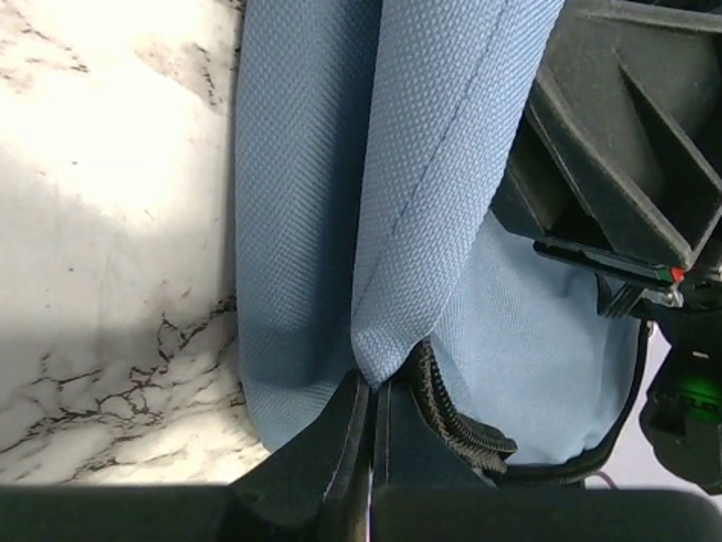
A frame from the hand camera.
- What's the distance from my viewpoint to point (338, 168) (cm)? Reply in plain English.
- The camera sees point (338, 168) at a depth of 12.3cm.
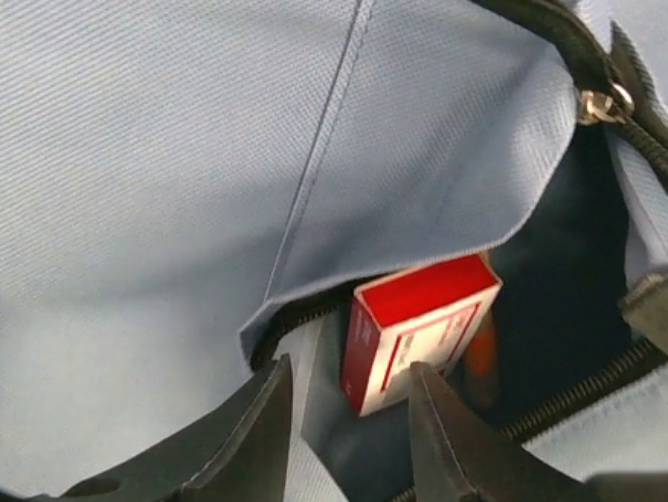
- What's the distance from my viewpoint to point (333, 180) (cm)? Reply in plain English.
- The camera sees point (333, 180) at a depth of 17.2cm.
